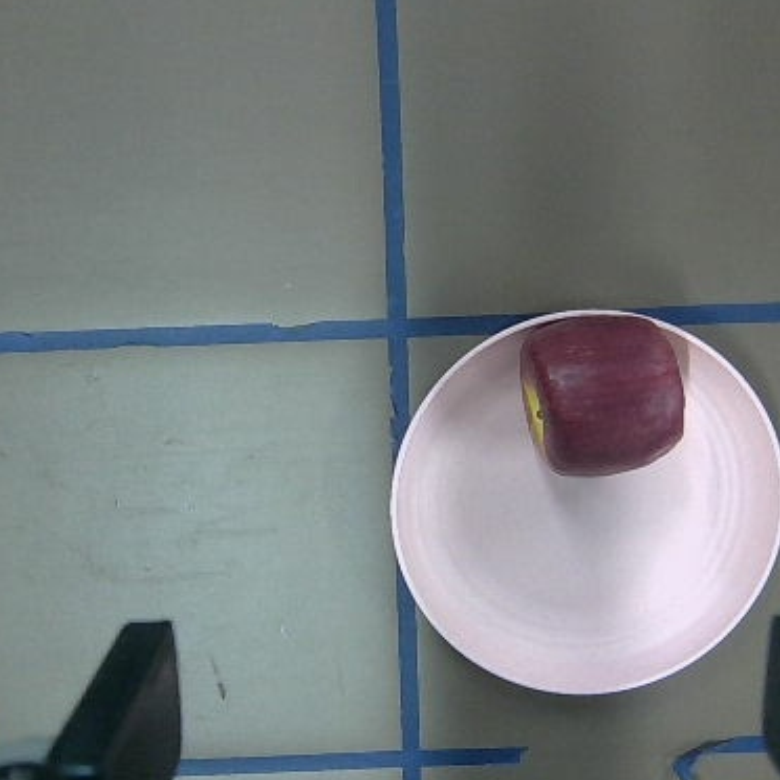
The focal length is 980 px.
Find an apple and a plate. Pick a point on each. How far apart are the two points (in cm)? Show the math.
Apple: pixel (602, 388), depth ≈ 42.9 cm
Plate: pixel (565, 583), depth ≈ 52.3 cm
Gap across the image ≈ 10.2 cm
Depth gap = 52.3 - 42.9 = 9.4 cm
Distance = sqrt(gap across the image^2 + depth gap^2) = sqrt(10.2^2 + 9.4^2) = 13.9 cm
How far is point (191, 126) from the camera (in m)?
0.486
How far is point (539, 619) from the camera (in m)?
0.525
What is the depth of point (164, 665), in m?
0.137
